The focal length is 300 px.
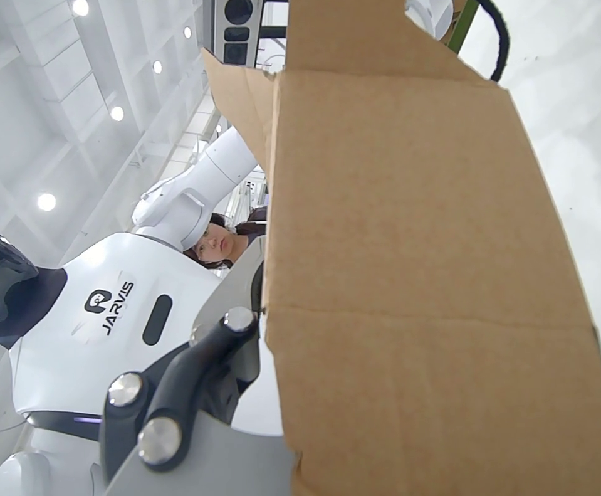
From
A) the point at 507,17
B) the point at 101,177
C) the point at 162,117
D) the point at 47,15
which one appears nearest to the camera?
the point at 507,17

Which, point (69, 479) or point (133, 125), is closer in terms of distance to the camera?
point (69, 479)

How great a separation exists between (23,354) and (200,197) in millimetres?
355

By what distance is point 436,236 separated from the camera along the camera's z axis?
0.063 meters

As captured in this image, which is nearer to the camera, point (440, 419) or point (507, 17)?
point (440, 419)

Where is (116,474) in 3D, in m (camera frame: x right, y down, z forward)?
(-0.034, 0.042, 0.052)

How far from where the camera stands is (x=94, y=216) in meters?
4.587

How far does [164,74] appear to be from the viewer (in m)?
5.716

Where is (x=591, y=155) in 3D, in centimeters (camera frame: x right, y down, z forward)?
(27.8, -8.8, 27.2)

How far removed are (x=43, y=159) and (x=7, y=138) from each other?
1.670 feet

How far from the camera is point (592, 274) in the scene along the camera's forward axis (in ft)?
0.872

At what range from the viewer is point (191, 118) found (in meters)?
6.577

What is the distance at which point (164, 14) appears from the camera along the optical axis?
523.0 cm

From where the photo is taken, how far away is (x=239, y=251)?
42.31 inches

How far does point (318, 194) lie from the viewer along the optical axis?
6.5cm

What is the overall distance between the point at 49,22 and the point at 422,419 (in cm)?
563.7

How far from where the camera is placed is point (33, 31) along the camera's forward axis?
10.583 feet

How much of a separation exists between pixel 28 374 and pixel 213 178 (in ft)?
1.298

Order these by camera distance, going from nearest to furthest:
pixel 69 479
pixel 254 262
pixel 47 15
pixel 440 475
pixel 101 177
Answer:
pixel 440 475 < pixel 254 262 < pixel 69 479 < pixel 47 15 < pixel 101 177

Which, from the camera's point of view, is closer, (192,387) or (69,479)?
(192,387)

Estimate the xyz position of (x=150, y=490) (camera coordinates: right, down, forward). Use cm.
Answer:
(-2.7, 4.3, 5.1)

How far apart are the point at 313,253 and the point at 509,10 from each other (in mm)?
551

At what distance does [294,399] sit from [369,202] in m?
0.042
